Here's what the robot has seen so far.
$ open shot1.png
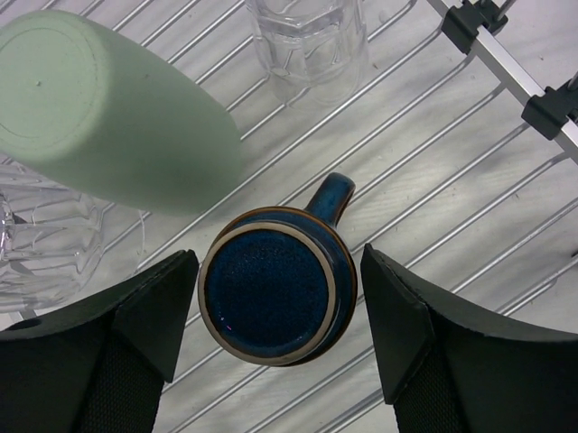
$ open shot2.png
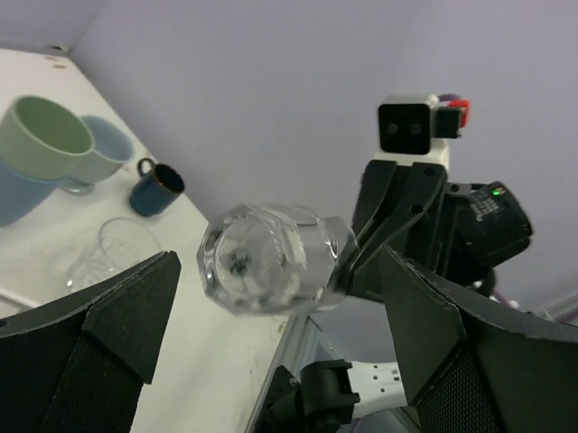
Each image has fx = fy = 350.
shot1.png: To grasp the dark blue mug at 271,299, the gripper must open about 58 millimeters.
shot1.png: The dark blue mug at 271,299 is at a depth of 123 millimeters.
